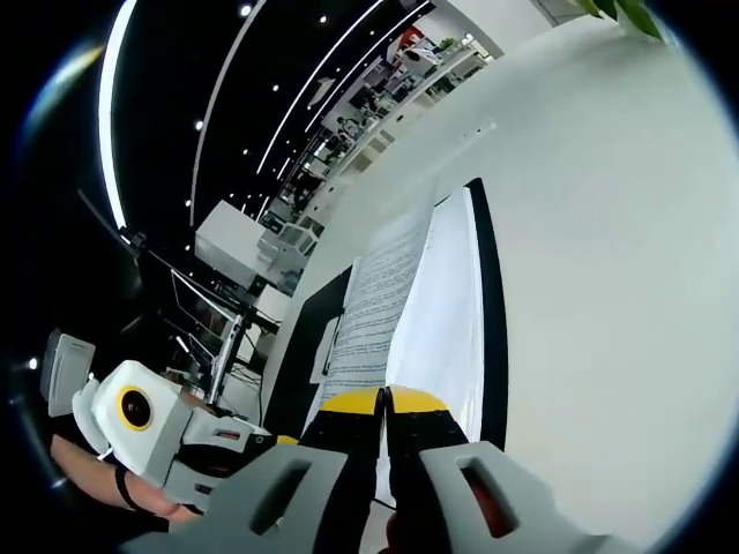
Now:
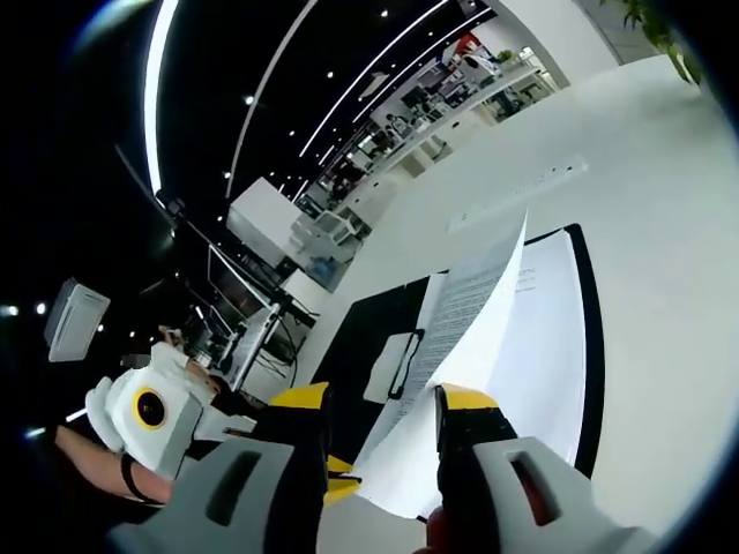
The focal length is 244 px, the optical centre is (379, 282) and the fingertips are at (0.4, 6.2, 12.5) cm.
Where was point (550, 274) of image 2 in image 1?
[449, 230]
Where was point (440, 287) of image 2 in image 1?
[358, 264]
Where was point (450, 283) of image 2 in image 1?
[365, 257]
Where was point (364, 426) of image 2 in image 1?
[305, 407]
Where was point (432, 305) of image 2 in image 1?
[352, 281]
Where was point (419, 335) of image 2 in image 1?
[344, 312]
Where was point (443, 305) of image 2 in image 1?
[359, 277]
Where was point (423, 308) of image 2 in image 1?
[347, 287]
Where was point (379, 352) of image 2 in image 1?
[320, 339]
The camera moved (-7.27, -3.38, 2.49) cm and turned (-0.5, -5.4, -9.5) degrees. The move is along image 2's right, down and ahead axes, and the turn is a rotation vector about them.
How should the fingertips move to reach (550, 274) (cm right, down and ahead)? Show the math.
Same point in image 1: (449, 230)
Lens distortion: too large to triangulate
Estimated depth: about 20.7 cm
Right of the camera: about 17.6 cm
Down from the camera: about -0.8 cm
From the fingertips = (right, down, depth) - fingertips = (17.6, -0.8, 20.7) - (0.4, 6.2, 12.5) = (17.2, -7.0, 8.2) cm
Between the fingers? no
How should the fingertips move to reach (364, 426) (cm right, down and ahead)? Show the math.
Same point in image 1: (305, 407)
Lens distortion: too large to triangulate
Estimated depth: about 27.3 cm
Right of the camera: about -1.9 cm
Down from the camera: about 18.4 cm
From the fingertips = (right, down, depth) - fingertips = (-1.9, 18.4, 27.3) - (0.4, 6.2, 12.5) = (-2.3, 12.2, 14.8) cm
Between the fingers? no
